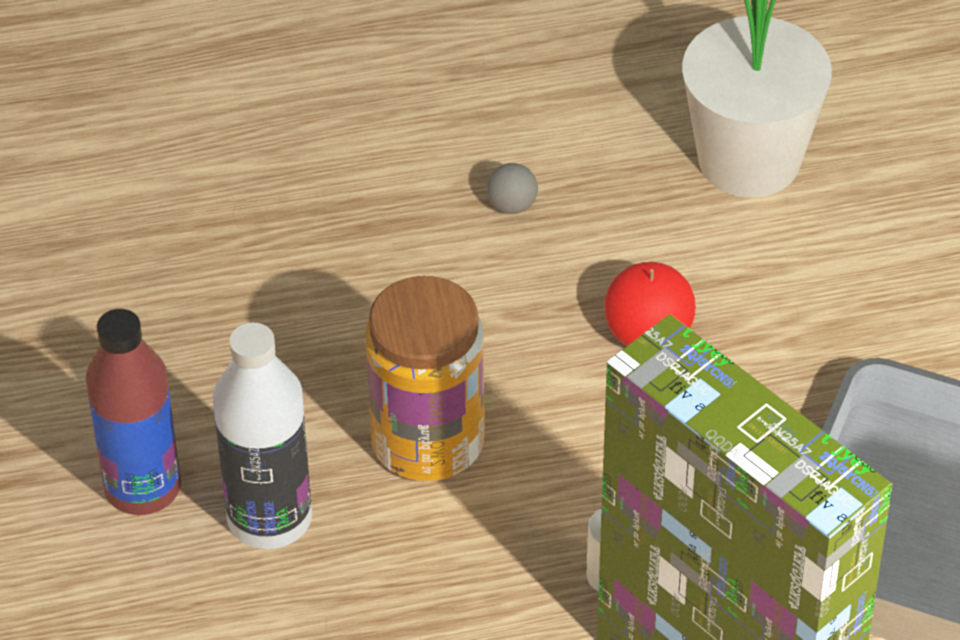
direct distance the jar at pixel column 425, row 378–the ball at pixel column 512, row 188 ... 0.28 m.
the bottle at pixel column 262, row 443 to the spot at column 401, row 423 dist ... 0.12 m.
measured depth of the spot at column 241, row 496 ... 2.23 m.
the ball at pixel column 512, row 188 camera range ... 2.44 m.
the bottle at pixel column 262, row 443 camera distance ... 2.18 m.
real distance the spot at column 655, row 267 to the spot at column 922, row 633 ... 0.35 m.
